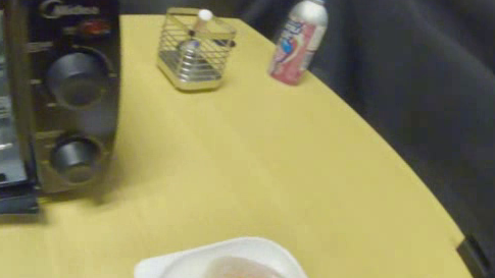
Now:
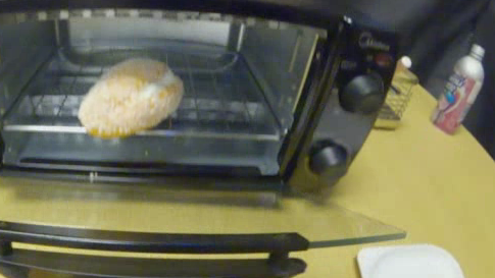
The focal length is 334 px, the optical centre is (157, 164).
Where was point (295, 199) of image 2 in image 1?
[63, 202]
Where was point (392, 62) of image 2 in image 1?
[116, 28]
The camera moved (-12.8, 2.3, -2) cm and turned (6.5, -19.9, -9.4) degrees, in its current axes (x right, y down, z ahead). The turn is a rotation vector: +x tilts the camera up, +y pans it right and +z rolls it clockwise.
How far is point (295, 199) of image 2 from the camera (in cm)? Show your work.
Match in image 1: (63, 202)
Lens distortion: too large to triangulate
Depth ≈ 31.8 cm
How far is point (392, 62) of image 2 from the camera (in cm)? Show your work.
Match in image 1: (116, 28)
Lens distortion: too large to triangulate
Depth ≈ 19.8 cm
